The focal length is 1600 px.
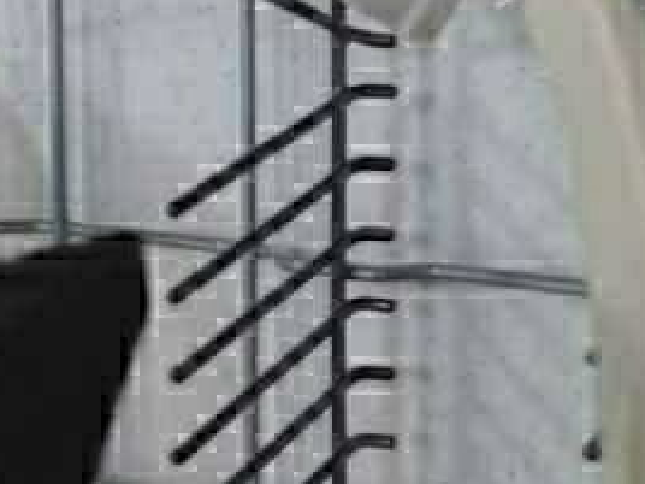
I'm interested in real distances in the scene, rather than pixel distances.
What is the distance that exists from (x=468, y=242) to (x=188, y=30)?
0.346ft

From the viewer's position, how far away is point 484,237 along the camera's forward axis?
406mm

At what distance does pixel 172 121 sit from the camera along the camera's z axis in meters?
0.461

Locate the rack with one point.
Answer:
(280,191)

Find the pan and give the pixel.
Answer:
[643, 309]

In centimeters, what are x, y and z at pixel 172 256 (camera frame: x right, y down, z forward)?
(-4.3, 0.4, 46.4)

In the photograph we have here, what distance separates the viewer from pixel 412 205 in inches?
16.44

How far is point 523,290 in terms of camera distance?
0.404m

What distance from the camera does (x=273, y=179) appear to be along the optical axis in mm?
442

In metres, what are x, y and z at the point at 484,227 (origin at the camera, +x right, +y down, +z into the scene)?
(0.041, -0.004, 0.406)

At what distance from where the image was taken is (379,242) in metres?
0.406

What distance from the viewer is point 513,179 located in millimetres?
399

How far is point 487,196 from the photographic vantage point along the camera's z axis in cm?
40.4

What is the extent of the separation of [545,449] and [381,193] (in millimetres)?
79
